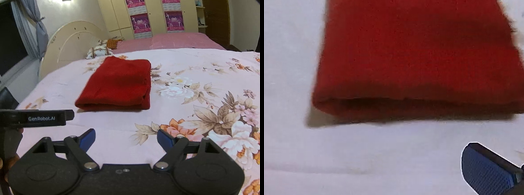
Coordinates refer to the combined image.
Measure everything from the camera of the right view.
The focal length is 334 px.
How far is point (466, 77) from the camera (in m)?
0.300
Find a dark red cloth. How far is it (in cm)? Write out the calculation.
Pixel: (416, 37)
Edges: (324, 27), (522, 59)
Span in the image = √((522 - 324)² + (59 - 27)²) = 201 px
True span ≈ 21.3 cm
Distance = focal length · true span / span in the image = 334 · 21.3 / 201 = 35.4 cm
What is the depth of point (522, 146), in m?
0.274
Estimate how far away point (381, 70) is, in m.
0.301
